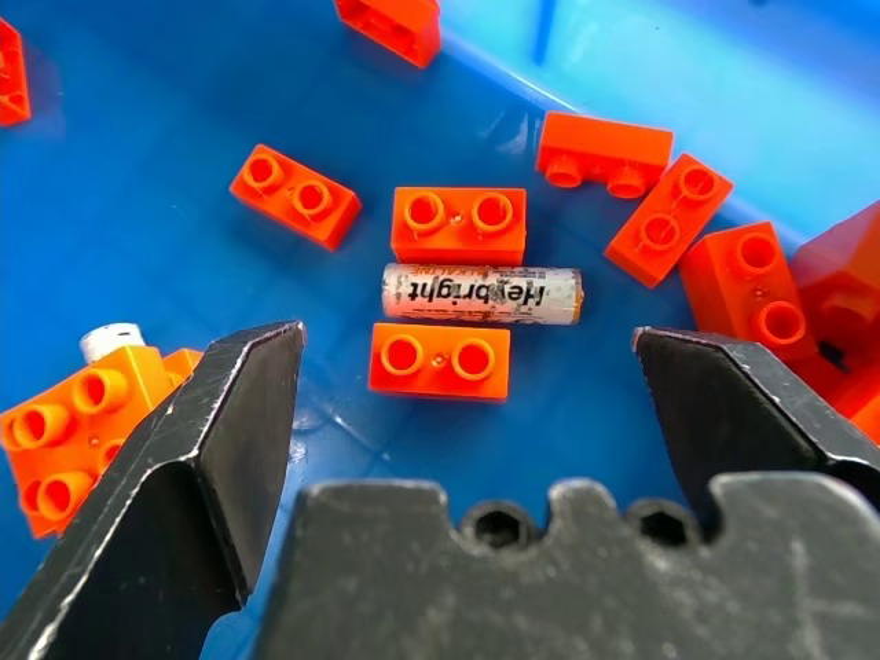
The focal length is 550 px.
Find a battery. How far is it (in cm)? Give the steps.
Pixel: (481, 294)
Endpoints: (382, 291), (582, 297)
Size in the image = sqrt((582 - 382)^2 + (297 - 291)^2) = 200 px
True size ≈ 4.8 cm
Distance from the camera = focal length * true size / size in the image = 550 * 4.8 / 200 = 13.2 cm
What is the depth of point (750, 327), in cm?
11.8
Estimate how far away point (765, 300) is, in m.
0.12
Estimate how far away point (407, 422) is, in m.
0.14
